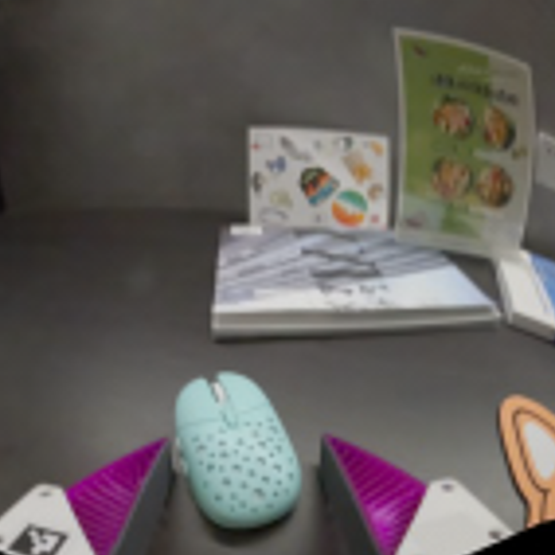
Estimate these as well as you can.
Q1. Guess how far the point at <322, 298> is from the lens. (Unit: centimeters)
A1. 32.1

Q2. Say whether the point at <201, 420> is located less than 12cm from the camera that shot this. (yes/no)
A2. no

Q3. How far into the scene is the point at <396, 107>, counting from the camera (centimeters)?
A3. 45.4

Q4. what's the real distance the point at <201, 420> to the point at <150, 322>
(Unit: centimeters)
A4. 15.8

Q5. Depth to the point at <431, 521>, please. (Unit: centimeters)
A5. 7.3

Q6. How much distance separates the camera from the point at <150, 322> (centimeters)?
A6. 30.2

